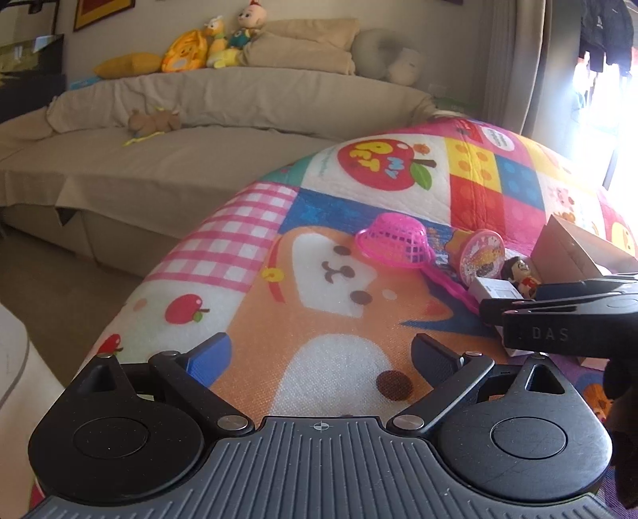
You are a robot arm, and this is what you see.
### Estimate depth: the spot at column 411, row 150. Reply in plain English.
I'd say 413 millimeters.

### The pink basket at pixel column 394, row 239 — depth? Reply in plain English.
Maybe 260 millimeters.

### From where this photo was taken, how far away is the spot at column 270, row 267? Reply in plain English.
Looks like 239 millimeters.

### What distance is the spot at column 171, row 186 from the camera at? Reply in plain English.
646 millimeters.

